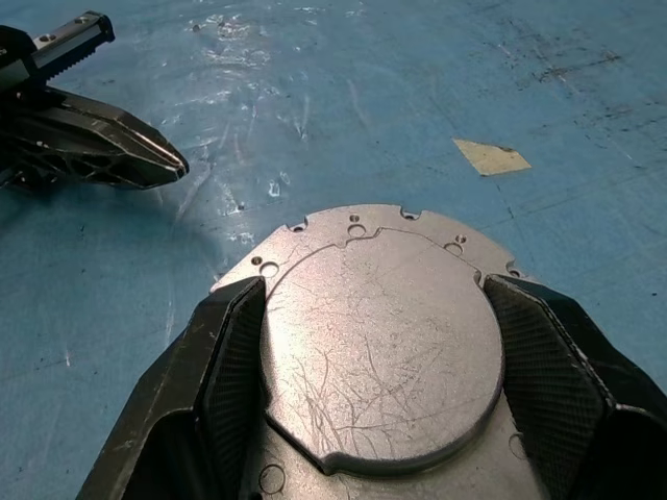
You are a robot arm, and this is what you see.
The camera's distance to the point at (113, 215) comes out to 0.179 metres.
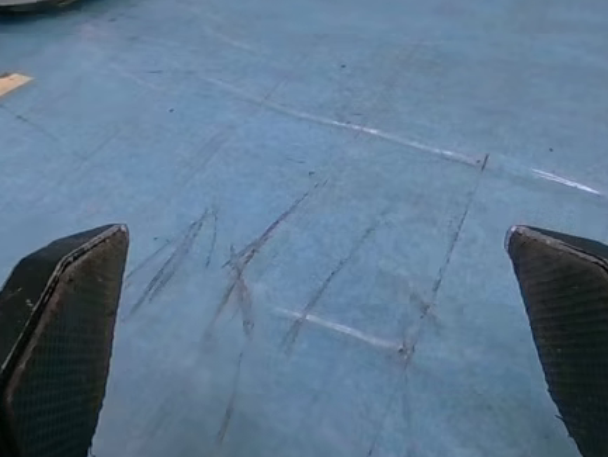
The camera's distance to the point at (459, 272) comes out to 0.138 metres.
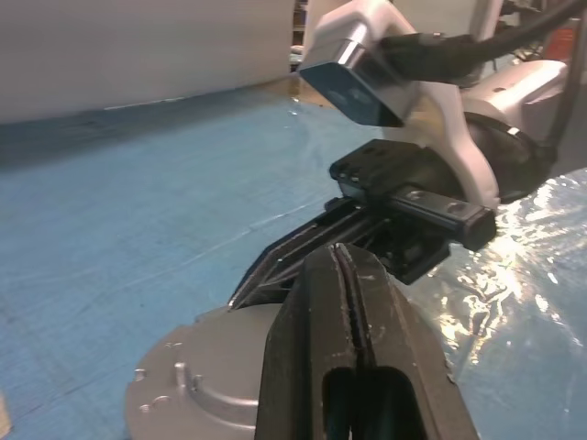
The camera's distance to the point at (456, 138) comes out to 0.144 metres.
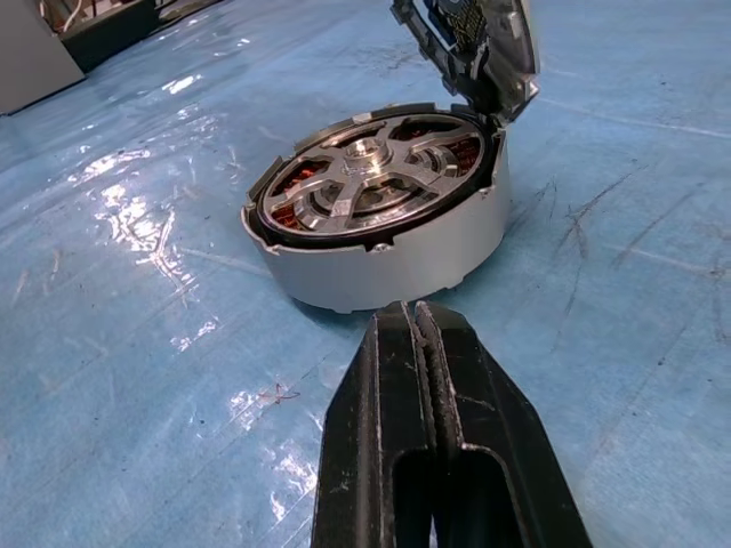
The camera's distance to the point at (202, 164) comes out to 0.289 metres.
